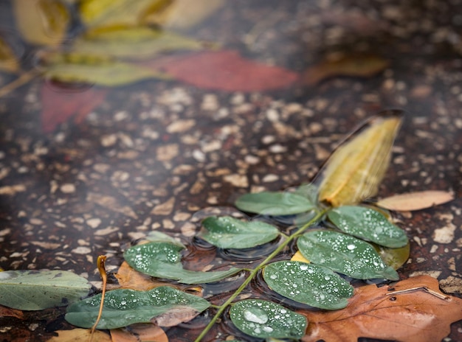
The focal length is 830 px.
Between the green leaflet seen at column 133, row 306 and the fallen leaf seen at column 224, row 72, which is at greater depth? fallen leaf
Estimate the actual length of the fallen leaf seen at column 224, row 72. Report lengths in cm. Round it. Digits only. 8
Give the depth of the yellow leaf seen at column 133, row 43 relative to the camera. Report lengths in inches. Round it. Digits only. 16
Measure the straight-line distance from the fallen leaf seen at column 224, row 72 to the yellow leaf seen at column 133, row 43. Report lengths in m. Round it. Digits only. 0.05
